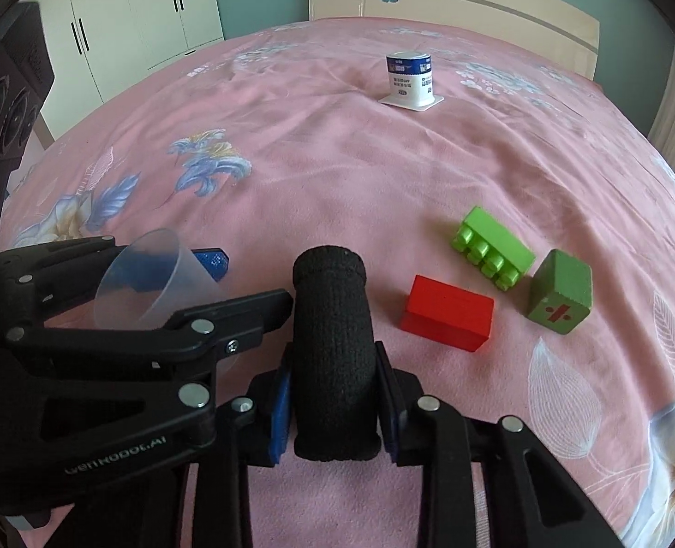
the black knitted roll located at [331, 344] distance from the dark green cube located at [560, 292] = 11 cm
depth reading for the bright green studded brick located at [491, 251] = 13 cm
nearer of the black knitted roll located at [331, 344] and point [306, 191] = The black knitted roll located at [331, 344]
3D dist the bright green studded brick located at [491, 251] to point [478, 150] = 14 cm
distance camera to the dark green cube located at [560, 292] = 10 cm
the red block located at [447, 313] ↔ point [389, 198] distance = 9 cm
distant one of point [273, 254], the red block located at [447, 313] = Point [273, 254]
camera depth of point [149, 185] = 20 cm
